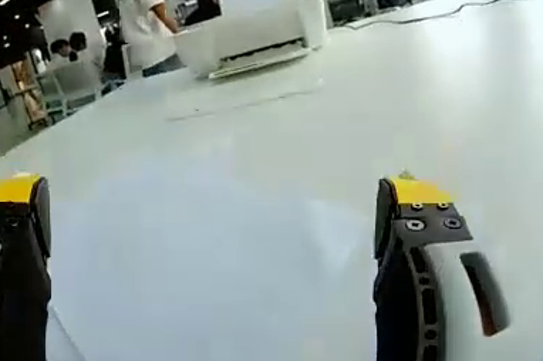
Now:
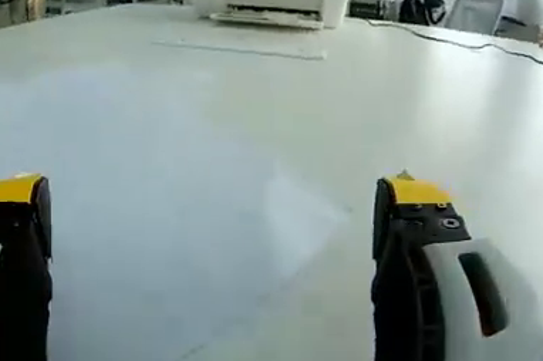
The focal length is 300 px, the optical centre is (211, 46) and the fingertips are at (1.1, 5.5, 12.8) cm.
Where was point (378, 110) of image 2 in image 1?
[382, 114]
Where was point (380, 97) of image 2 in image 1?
[380, 102]
